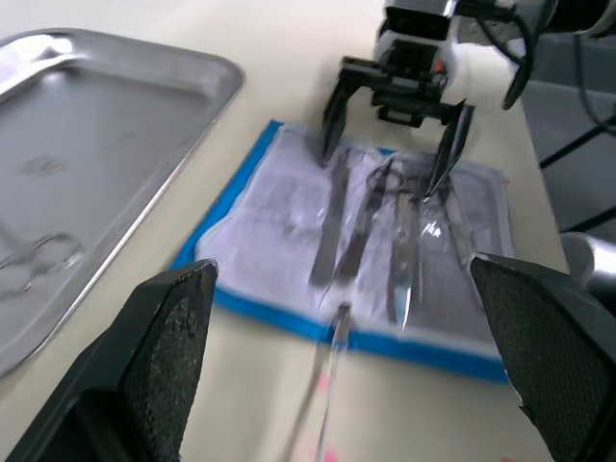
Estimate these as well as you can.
Of the spot at column 55, row 298 and the spot at column 112, row 200, which lies nearer to the camera? Answer: It looks like the spot at column 55, row 298 is nearer.
Estimate the camera's range to the spot at column 24, row 228. Answer: Approximately 21.3 cm.
Tell which is farther away: the spot at column 182, row 60 or the spot at column 353, row 305. Answer: My answer is the spot at column 182, row 60.
Find the distance between the spot at column 39, row 292 and the camera. Answer: Its depth is about 18.4 cm.
depth from camera for the spot at column 501, row 29 Answer: Approximately 27.9 cm.
